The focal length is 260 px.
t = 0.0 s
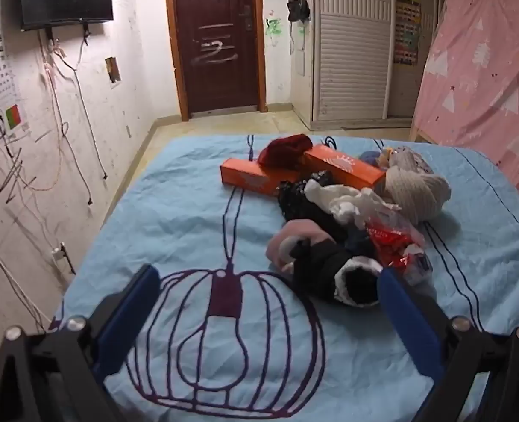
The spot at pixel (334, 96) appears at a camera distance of two hundred four centimetres.
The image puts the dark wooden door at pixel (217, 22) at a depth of two hundred two centimetres.
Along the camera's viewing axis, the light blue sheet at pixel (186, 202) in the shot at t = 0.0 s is twenty-eight centimetres out.
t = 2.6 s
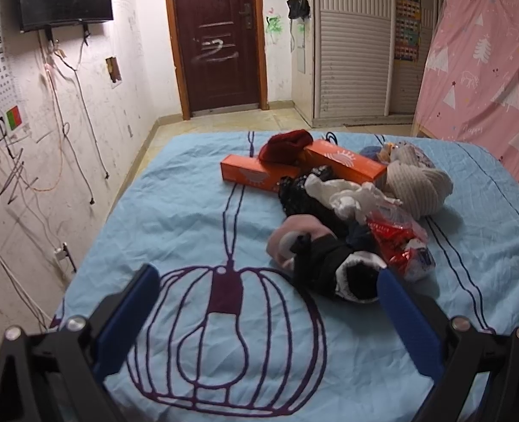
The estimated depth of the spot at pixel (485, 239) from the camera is twenty centimetres.
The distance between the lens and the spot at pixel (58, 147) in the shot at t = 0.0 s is eighty-seven centimetres.
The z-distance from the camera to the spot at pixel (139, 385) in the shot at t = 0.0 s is thirteen centimetres.
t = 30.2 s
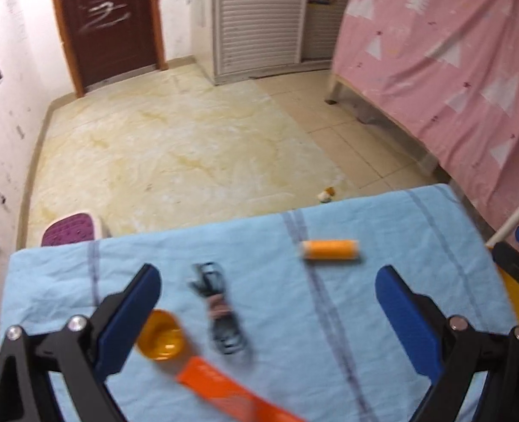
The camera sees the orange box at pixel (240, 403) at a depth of fourteen centimetres.
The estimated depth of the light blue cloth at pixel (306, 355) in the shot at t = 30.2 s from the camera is nineteen centimetres.
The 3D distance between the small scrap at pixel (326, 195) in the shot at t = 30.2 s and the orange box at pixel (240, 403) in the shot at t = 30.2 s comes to one hundred twenty centimetres.
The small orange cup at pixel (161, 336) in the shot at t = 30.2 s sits eighteen centimetres from the camera.
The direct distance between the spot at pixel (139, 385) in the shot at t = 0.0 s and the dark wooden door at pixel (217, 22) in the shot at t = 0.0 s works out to two hundred seventy centimetres.
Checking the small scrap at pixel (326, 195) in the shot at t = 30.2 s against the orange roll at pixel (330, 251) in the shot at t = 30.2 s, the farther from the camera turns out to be the small scrap.
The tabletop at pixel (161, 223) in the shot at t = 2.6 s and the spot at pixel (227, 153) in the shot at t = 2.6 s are fifteen centimetres apart.
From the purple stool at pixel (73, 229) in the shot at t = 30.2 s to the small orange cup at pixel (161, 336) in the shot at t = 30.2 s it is one hundred eight centimetres.
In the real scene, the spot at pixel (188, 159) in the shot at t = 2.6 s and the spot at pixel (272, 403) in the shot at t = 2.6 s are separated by thirty centimetres, point to point.
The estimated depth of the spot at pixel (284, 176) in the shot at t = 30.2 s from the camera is one hundred thirty-four centimetres.
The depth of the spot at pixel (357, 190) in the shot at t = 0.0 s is twenty-two centimetres.
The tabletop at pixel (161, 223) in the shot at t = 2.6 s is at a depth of twenty-five centimetres.
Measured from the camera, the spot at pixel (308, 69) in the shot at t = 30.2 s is two hundred thirteen centimetres away.
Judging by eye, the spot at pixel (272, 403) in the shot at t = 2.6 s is twelve centimetres from the camera.
